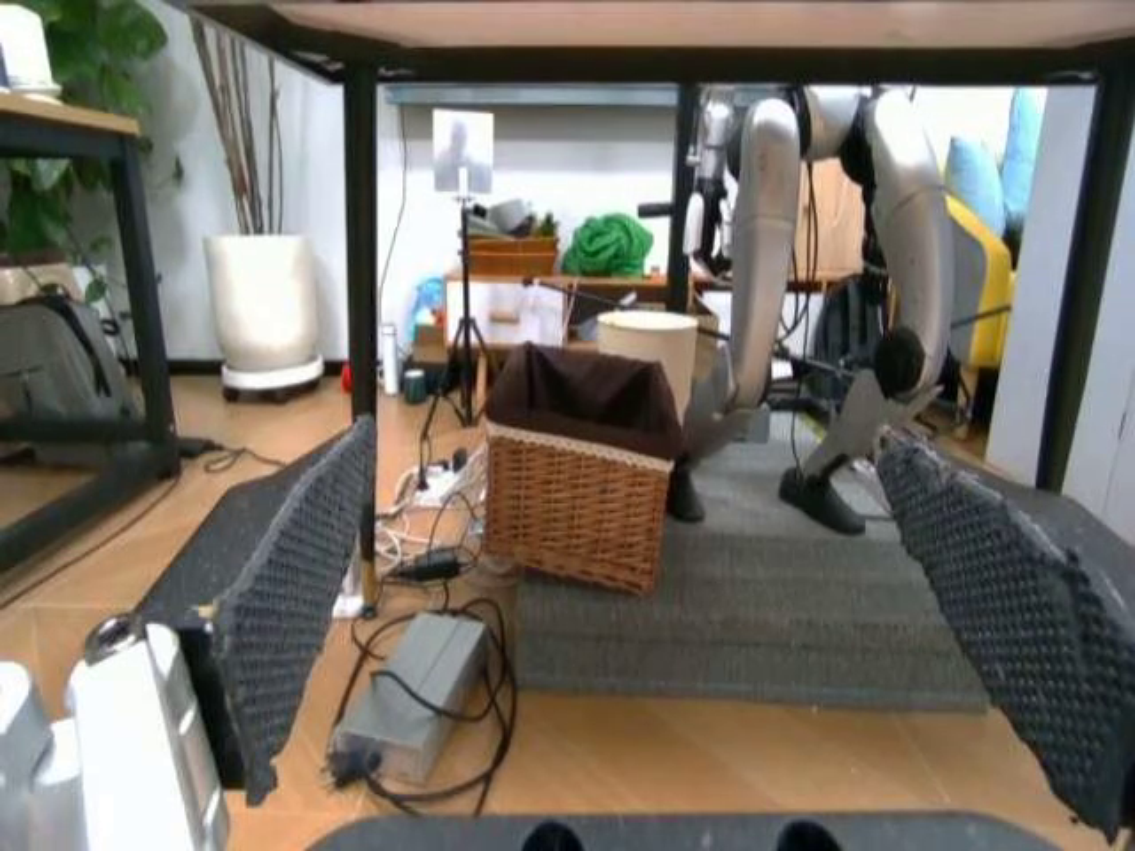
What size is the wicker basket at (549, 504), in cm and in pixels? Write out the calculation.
True size ≈ 28.8 cm
Edge pixels: (489, 492), (662, 527)
Size in pixels = √((662 - 489)² + (527 - 492)²) = 177 px
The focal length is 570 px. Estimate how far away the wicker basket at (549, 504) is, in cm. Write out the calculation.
Depth = focal length · true size / size in pixels = 570 · 28.8 / 177 = 92.7 cm
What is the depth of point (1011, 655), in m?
0.093
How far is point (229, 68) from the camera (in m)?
2.154
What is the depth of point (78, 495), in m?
1.334
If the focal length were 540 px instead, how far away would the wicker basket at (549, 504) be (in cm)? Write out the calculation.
Depth = focal length · true size / size in pixels = 540 · 28.8 / 177 = 87.9 cm
